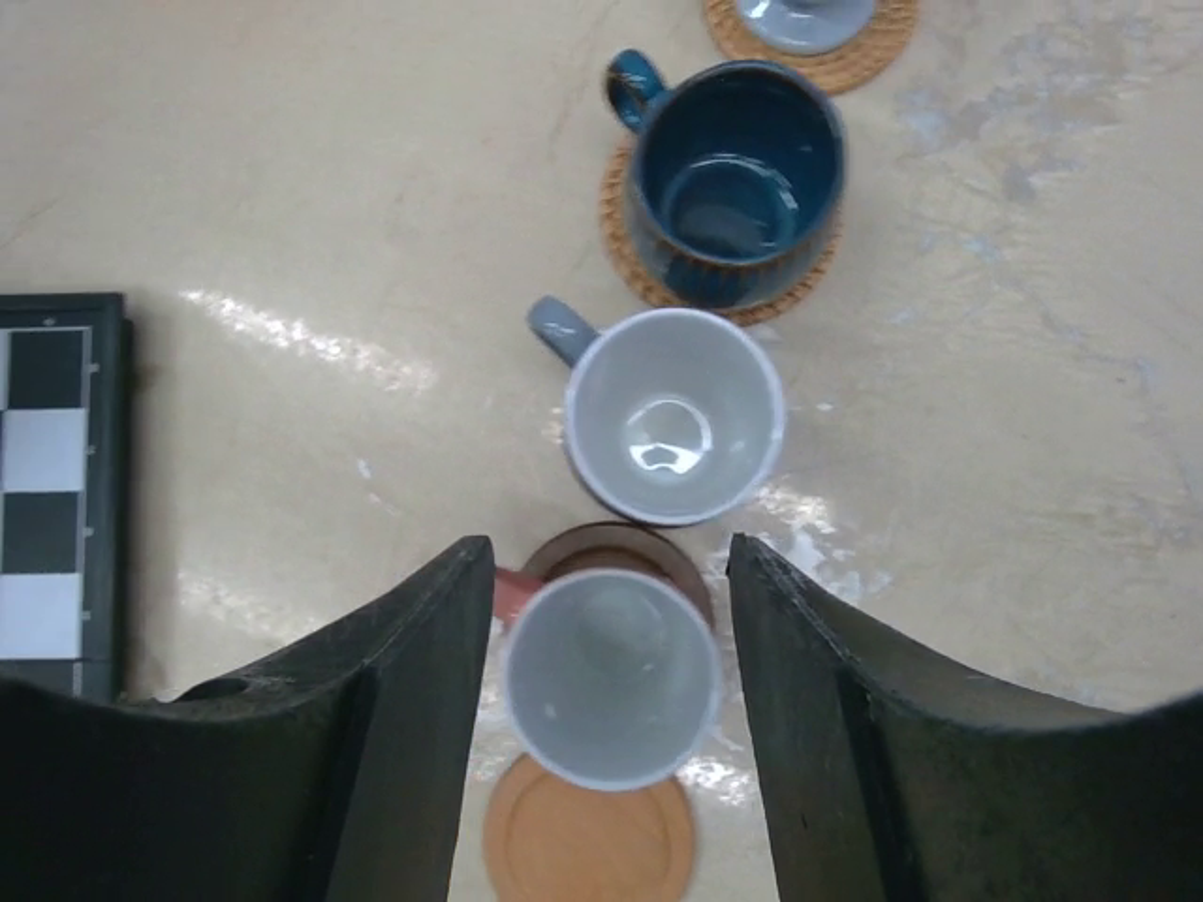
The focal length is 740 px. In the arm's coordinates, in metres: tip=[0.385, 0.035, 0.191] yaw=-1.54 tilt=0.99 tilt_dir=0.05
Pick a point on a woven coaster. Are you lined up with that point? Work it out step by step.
Woven coaster: at (841, 70)
Going straight down, the gripper lands at: (628, 548)
Error right in the image ≈ 0.097 m
Error up in the image ≈ 0.213 m
Image right, in the arm's axes = (cos(yaw), sin(yaw)) = (cos(-1.54), sin(-1.54)) = (0.031, -1.000)
Image up, in the arm's axes = (-sin(yaw), cos(yaw)) = (1.000, 0.031)
Move = error right × image right + error up × image up = 0.097 × (0.031, -1.000) + 0.213 × (1.000, 0.031) = (0.216, -0.090) m
Goal = tip + move = (0.385, 0.035) + (0.216, -0.090) = (0.601, -0.055) m
Distance to move = √(0.216² + (-0.090)²) = 0.234 m
Lined up (within 0.02 m)? 0.234 ≥ 0.02, so no
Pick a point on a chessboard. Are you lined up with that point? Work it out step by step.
Chessboard: at (64, 342)
Going straight down, the gripper lands at: (628, 548)
Error right in the image ≈ -0.245 m
Error up in the image ≈ 0.090 m
Image right, in the arm's axes = (cos(yaw), sin(yaw)) = (cos(-1.54), sin(-1.54)) = (0.031, -1.000)
Image up, in the arm's axes = (-sin(yaw), cos(yaw)) = (1.000, 0.031)
Move = error right × image right + error up × image up = -0.245 × (0.031, -1.000) + 0.090 × (1.000, 0.031) = (0.082, 0.248) m
Goal = tip + move = (0.385, 0.035) + (0.082, 0.248) = (0.467, 0.283) m
Distance to move = √(0.082² + 0.248²) = 0.261 m
Lined up (within 0.02 m)? 0.261 ≥ 0.02, so no
